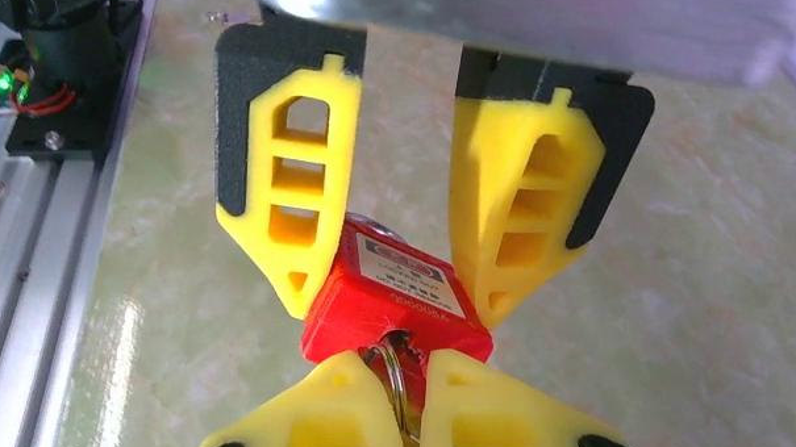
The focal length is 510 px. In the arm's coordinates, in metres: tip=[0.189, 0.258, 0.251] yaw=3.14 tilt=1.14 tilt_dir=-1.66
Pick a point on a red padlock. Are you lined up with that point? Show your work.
Red padlock: at (387, 285)
Spot straight below the gripper: (410, 381)
Gap right in the image ≈ -0.004 m
Gap up in the image ≈ 0.022 m
Image right, in the arm's axes = (cos(yaw), sin(yaw)) = (cos(3.14), sin(3.14)) = (-1.000, 0.002)
Image up, in the arm's axes = (-sin(yaw), cos(yaw)) = (-0.002, -1.000)
Move = gap right × image right + gap up × image up = -0.004 × (-1.000, 0.002) + 0.022 × (-0.002, -1.000) = (0.004, -0.022) m
Target = tip + move = (0.189, 0.258) + (0.004, -0.022) = (0.193, 0.236) m
Distance to move = √(0.004² + (-0.022)²) = 0.022 m
Lined up (within 0.02 m)? 0.022 ≥ 0.02, so no
